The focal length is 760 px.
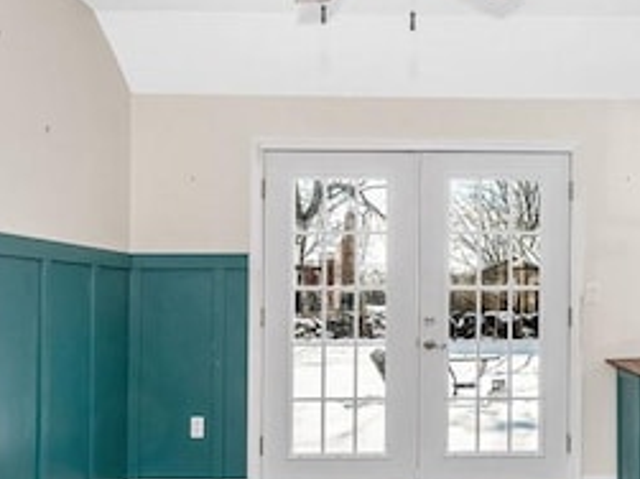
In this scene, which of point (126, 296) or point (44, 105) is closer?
point (44, 105)

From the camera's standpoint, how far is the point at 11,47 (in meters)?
3.61

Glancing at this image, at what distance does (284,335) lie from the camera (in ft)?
15.2

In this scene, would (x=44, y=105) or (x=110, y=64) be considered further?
(x=110, y=64)

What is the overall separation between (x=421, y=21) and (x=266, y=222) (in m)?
1.47

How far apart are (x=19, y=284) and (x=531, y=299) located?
2679mm

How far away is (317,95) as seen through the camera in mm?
4642

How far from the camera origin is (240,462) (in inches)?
179

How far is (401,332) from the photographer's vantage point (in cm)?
451

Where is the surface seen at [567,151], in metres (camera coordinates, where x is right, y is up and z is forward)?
(1.49, 0.53, 4.43)

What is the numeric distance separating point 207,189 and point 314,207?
63cm

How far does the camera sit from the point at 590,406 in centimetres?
428

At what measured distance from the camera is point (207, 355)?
15.2 ft

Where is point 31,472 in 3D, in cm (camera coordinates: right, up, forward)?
(-124, -104, 358)

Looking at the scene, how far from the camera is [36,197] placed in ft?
12.3

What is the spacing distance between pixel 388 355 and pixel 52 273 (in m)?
1.85

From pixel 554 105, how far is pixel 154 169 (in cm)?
240

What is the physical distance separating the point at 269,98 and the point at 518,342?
207 cm

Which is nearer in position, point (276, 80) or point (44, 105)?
point (44, 105)

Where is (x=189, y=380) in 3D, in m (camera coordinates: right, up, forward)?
(-0.73, -0.84, 4.62)

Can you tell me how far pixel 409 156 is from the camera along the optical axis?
4.58m
